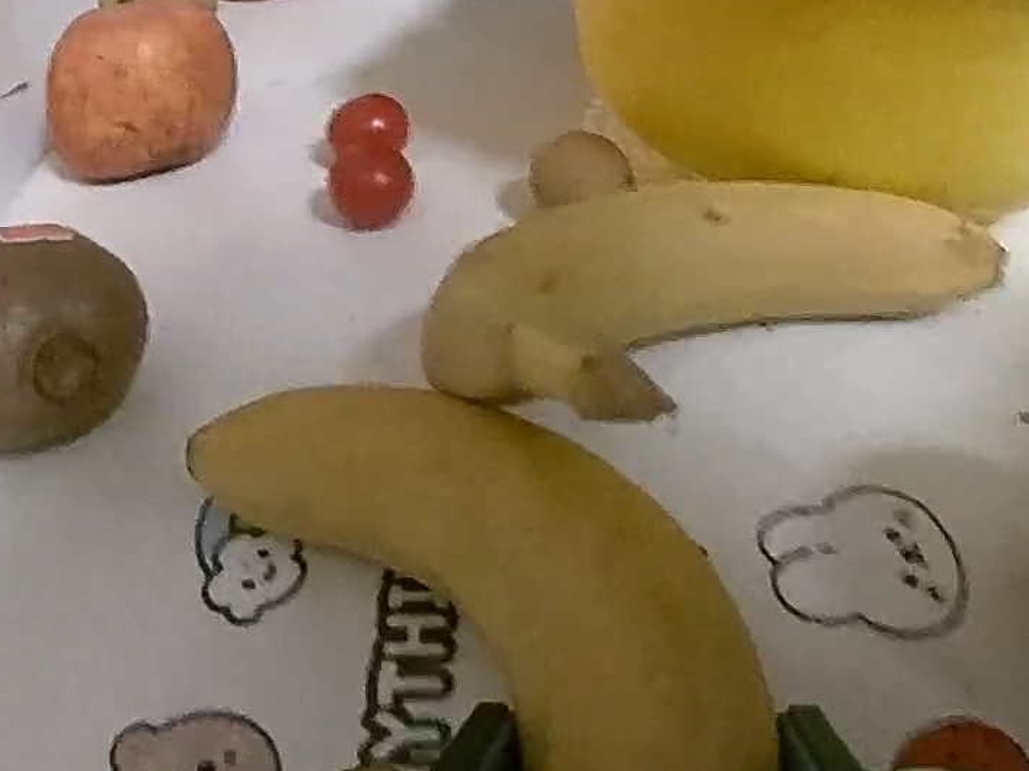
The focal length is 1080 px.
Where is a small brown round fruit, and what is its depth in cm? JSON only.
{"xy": [581, 168], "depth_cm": 28.6}
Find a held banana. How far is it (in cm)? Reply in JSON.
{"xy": [581, 626], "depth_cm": 14.8}
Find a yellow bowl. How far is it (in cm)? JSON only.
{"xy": [872, 44], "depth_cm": 23.1}
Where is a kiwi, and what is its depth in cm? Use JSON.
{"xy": [31, 342], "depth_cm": 19.9}
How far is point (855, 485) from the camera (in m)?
0.225
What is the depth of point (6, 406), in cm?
20.0
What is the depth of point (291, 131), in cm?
34.9
